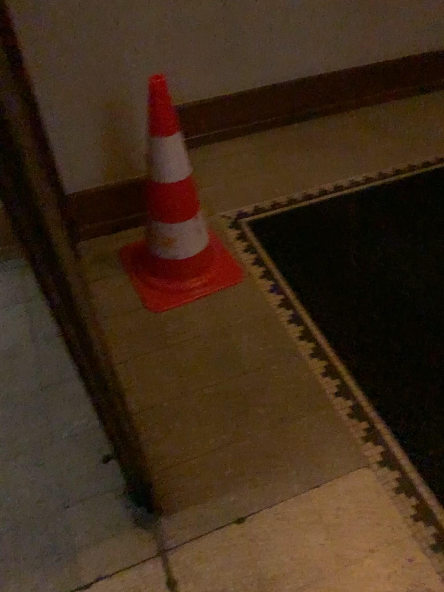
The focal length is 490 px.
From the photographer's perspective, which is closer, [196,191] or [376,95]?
[196,191]

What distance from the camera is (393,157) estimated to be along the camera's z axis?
7.99 ft

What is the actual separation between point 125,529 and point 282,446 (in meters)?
0.48

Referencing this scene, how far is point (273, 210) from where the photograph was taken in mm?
2160

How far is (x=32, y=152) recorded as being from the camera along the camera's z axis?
19.5 inches

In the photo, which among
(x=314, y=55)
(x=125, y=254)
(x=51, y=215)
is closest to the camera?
(x=51, y=215)

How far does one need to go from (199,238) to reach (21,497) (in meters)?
0.99

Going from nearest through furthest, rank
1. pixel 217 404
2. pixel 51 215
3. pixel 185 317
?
pixel 51 215 < pixel 217 404 < pixel 185 317

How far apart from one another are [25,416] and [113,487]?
375mm

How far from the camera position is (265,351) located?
5.42 ft

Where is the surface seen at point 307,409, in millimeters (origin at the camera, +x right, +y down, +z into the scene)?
(266, 367, 1503)

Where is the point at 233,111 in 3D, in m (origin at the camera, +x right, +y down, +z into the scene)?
(0.06, -0.90, 2.47)

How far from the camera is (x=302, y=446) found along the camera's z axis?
1.42m

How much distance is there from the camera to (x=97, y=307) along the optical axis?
176 centimetres

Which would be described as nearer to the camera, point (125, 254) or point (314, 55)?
point (125, 254)

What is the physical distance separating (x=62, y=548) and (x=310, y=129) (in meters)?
2.22

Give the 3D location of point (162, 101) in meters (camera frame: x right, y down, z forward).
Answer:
(-0.17, -0.56, 1.45)

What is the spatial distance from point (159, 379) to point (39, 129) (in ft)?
3.89

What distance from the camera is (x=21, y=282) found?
6.17 ft

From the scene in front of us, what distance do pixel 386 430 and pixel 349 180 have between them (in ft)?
4.17

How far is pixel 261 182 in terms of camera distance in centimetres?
230

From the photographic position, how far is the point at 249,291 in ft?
6.04

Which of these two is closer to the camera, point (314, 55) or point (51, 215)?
point (51, 215)
